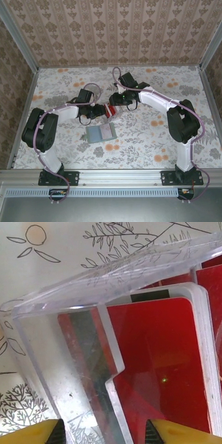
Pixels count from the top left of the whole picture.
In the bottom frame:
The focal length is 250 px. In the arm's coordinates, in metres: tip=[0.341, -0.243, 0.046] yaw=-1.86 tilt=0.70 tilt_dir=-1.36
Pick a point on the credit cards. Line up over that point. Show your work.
Credit cards: pixel (161, 372)
Going straight down, the gripper lands at: (69, 406)
Gap right in the image ≈ 0.015 m
Gap up in the image ≈ 0.023 m
Image right, in the arm's axes = (cos(yaw), sin(yaw)) = (cos(-1.86), sin(-1.86)) = (-0.285, -0.958)
Image up, in the arm's axes = (-sin(yaw), cos(yaw)) = (0.958, -0.285)
Move = gap right × image right + gap up × image up = 0.015 × (-0.285, -0.958) + 0.023 × (0.958, -0.285) = (0.018, -0.021) m
Goal = tip + move = (0.341, -0.243) + (0.018, -0.021) = (0.359, -0.264) m
Length of the move = √(0.018² + (-0.021)²) = 0.028 m
Lined up to begin with (within 0.02 m)? 0.028 ≥ 0.02, so no
